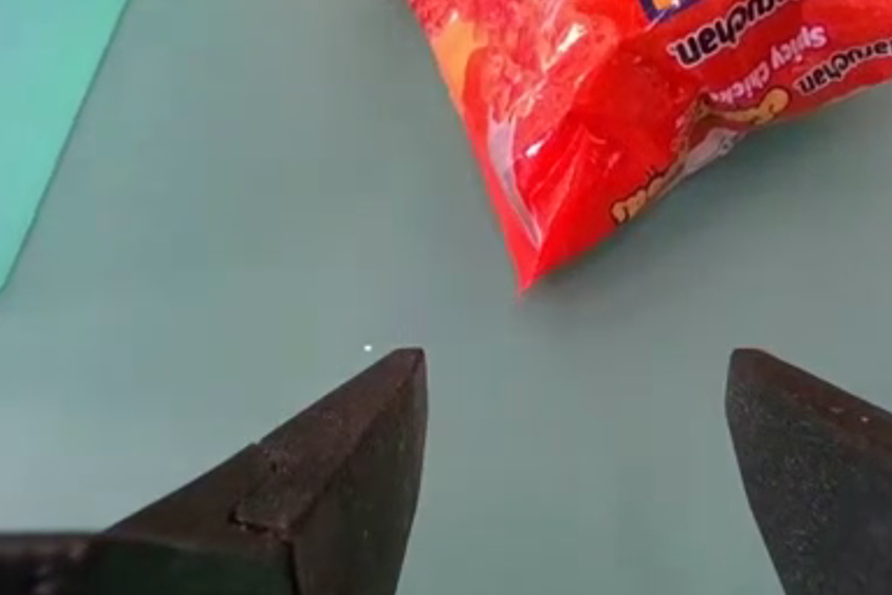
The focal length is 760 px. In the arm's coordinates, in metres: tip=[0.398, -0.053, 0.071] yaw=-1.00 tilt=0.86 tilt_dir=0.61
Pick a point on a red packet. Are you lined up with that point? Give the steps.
Red packet: pixel (725, 12)
Where the gripper would land if lowered straight down: (572, 486)
Error right in the picture: about 0.037 m
Error up in the picture: about 0.088 m
Picture right, in the arm's axes = (cos(yaw), sin(yaw)) = (cos(-1.00), sin(-1.00)) = (0.540, -0.841)
Picture up, in the arm's axes = (-sin(yaw), cos(yaw)) = (0.841, 0.540)
Move = error right * picture right + error up * picture up = 0.037 * (0.540, -0.841) + 0.088 * (0.841, 0.540) = (0.094, 0.016) m
Goal = tip + move = (0.398, -0.053) + (0.094, 0.016) = (0.492, -0.037) m
Distance to move = sqrt(0.094^2 + 0.016^2) = 0.095 m
Lined up (within 0.02 m)? 0.095 >= 0.02, so no
